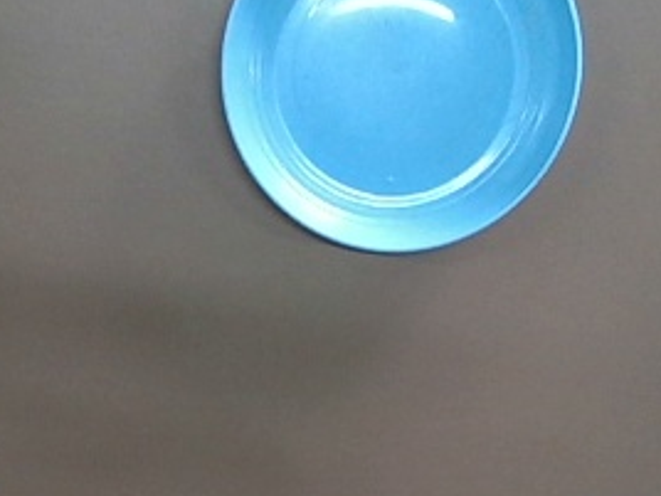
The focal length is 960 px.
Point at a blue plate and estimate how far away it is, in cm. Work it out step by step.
Location: (405, 62)
Endpoints: (220, 65), (580, 65)
Span in pixels = 580 − 220 = 360 px
Physical span ≈ 19.8 cm
Distance from the camera = focal length × physical span / span in pixels = 960 × 19.8 / 360 = 52.8 cm
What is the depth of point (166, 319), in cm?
58.8
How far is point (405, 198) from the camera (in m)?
0.562
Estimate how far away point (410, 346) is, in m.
0.597
